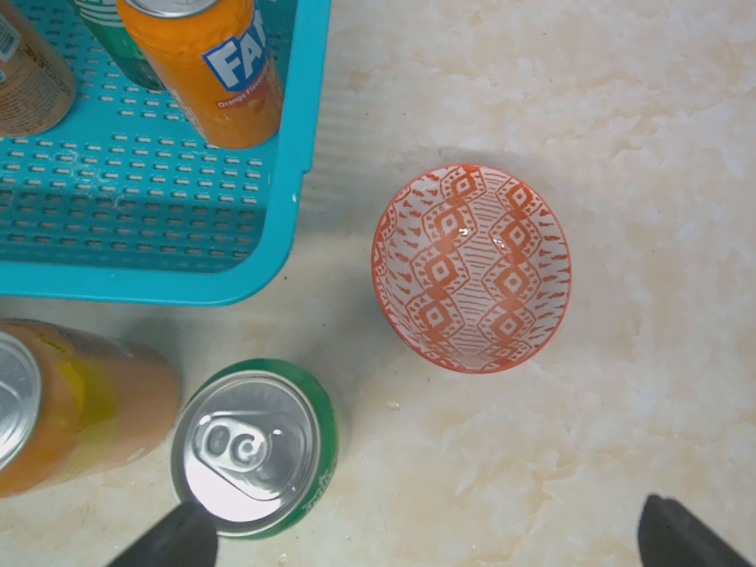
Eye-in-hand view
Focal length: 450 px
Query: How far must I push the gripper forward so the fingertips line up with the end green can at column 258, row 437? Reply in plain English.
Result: The forward offset of the end green can at column 258, row 437 from the gripper's fingertips along the gripper's pointing direction is 5.9 cm.
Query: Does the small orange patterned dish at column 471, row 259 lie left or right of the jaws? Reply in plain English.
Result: In the photo, the small orange patterned dish at column 471, row 259 is found to the right of the gripper.
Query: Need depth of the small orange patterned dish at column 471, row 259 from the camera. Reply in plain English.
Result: The photo places the small orange patterned dish at column 471, row 259 at a depth of 30.0 cm.
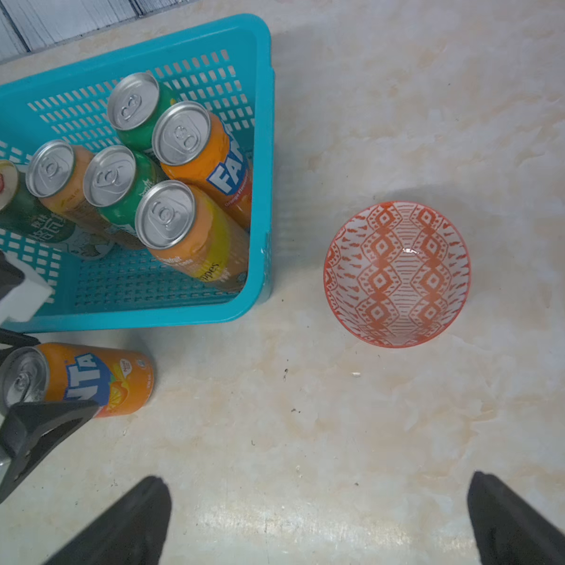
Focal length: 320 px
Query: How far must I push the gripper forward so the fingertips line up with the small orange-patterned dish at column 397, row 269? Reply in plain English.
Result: The forward offset of the small orange-patterned dish at column 397, row 269 from the gripper's fingertips along the gripper's pointing direction is 21.6 cm.
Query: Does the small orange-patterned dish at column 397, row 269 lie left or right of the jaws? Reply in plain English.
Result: In the photo, the small orange-patterned dish at column 397, row 269 is found to the right of the gripper.
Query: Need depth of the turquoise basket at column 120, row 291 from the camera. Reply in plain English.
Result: The photo places the turquoise basket at column 120, row 291 at a depth of 38.7 cm.
